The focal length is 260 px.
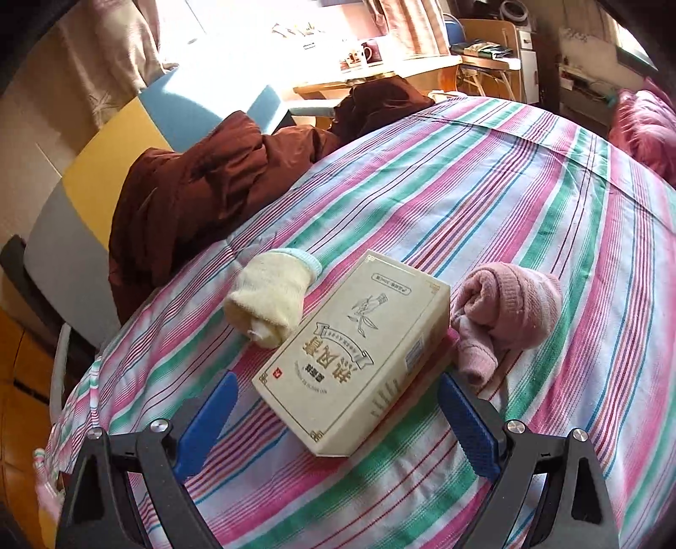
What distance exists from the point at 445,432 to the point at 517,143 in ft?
1.107

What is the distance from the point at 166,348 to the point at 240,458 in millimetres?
142

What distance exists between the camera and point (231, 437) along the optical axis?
15.5 centimetres

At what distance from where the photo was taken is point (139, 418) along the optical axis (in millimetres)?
182

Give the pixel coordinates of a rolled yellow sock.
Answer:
(270, 296)

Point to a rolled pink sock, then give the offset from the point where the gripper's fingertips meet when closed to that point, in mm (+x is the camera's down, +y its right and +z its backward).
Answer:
[507,312], offset (-29, 80, 25)

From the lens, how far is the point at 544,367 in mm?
112

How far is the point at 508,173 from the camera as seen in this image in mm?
206

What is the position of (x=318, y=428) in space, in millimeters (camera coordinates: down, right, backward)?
(54, -7, -97)

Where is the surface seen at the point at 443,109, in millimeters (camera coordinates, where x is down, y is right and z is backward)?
(-321, 182, -330)

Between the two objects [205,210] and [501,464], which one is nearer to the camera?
[501,464]

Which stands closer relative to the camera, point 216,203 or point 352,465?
point 352,465

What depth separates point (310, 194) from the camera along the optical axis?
279 mm

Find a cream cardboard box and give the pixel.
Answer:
(355, 355)

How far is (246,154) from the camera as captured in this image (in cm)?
25.3

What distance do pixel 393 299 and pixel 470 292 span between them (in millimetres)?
43

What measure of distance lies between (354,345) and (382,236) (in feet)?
0.418

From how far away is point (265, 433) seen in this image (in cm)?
15.1

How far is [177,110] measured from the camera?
1.705ft

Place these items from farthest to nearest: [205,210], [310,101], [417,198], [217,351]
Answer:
[310,101]
[205,210]
[417,198]
[217,351]
